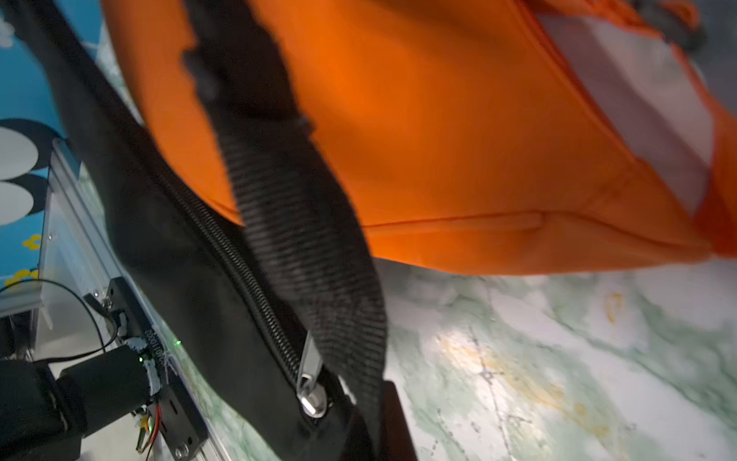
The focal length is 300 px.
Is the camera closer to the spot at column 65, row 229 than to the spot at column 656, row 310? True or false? false
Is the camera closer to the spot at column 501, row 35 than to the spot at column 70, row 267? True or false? true
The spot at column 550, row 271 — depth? 11.7 cm
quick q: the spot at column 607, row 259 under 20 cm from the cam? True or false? true
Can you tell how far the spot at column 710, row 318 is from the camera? 10.6 cm
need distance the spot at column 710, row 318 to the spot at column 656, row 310 1.4 cm
